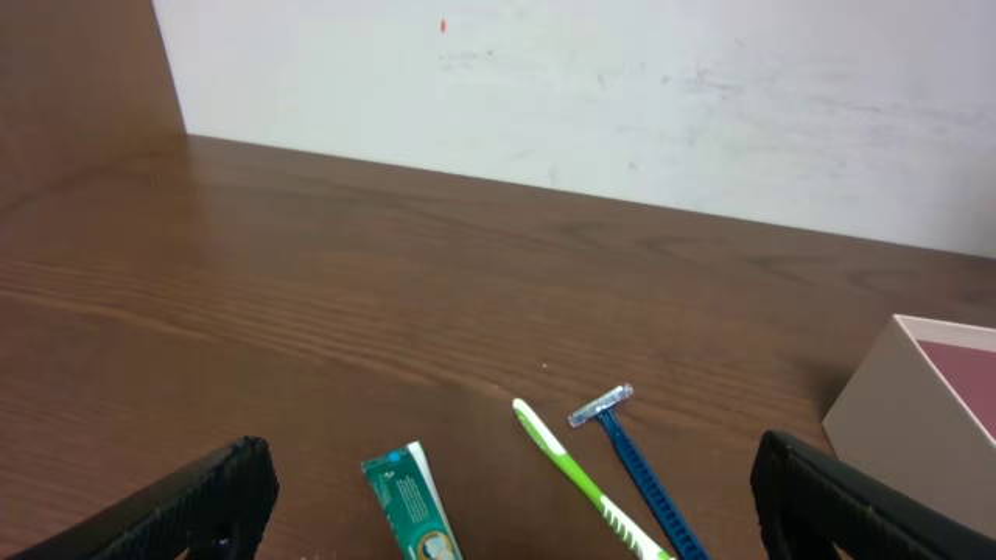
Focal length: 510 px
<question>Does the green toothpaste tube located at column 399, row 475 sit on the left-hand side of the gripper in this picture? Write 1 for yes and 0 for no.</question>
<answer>1</answer>
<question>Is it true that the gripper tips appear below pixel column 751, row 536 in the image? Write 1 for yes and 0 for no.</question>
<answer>0.</answer>
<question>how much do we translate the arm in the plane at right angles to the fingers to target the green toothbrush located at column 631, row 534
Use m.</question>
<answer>Right by 0.064 metres / down by 0.147 metres.</answer>
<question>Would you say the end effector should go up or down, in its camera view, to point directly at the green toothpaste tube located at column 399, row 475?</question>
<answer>Down.</answer>
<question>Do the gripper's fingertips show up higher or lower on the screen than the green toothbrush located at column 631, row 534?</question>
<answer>Higher.</answer>
